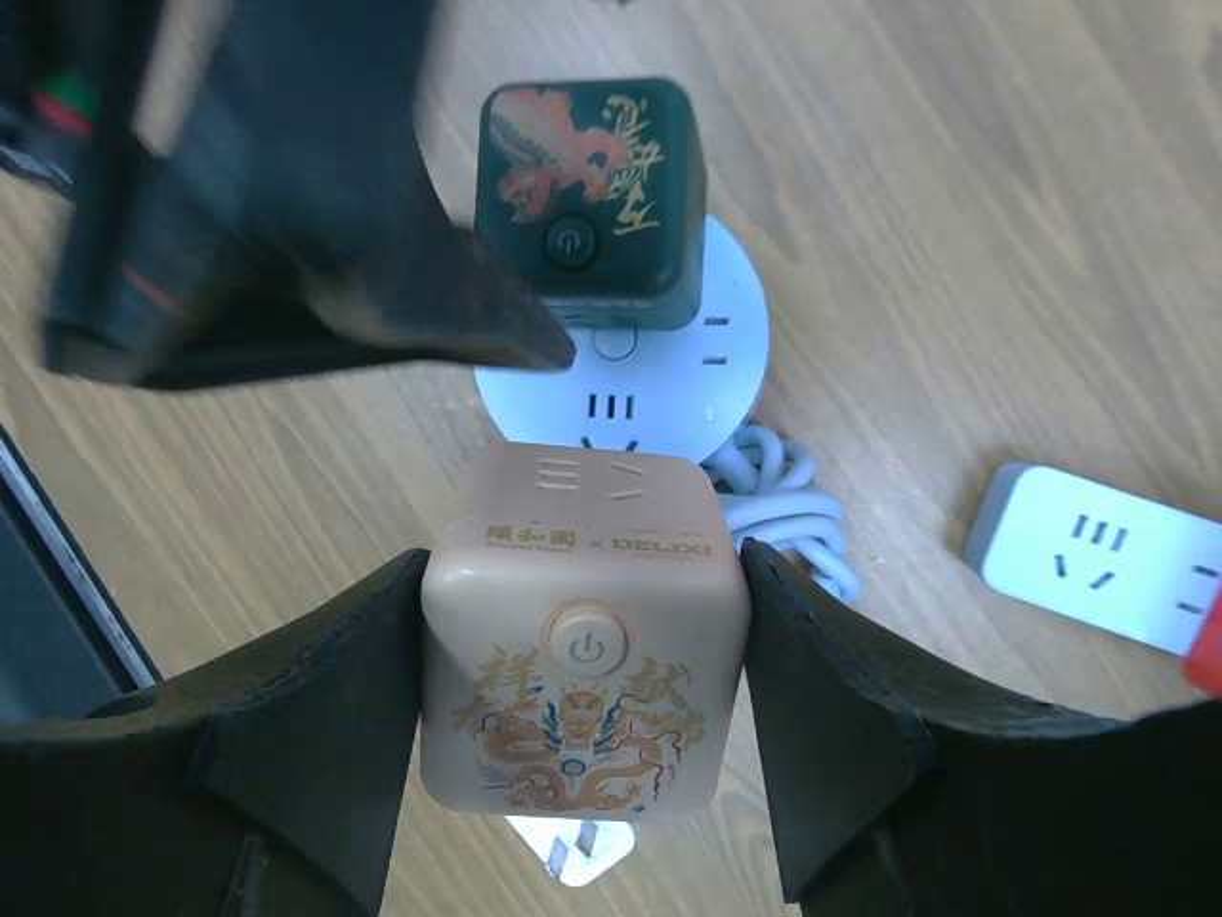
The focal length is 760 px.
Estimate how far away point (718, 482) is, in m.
0.262
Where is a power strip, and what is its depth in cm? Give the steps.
Position in the image: (1117, 562)
Endpoints: (1075, 618), (1117, 491)
Size in the image = √((1117 − 1075)² + (618 − 491)²) = 134 px
Physical size ≈ 4.3 cm
Distance from the camera = focal length × physical size ÷ size in the image = 760 × 4.3 ÷ 134 = 24.4 cm
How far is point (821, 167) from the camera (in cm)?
26.6
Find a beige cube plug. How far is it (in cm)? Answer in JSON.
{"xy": [587, 606], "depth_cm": 12.3}
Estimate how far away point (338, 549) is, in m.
0.306
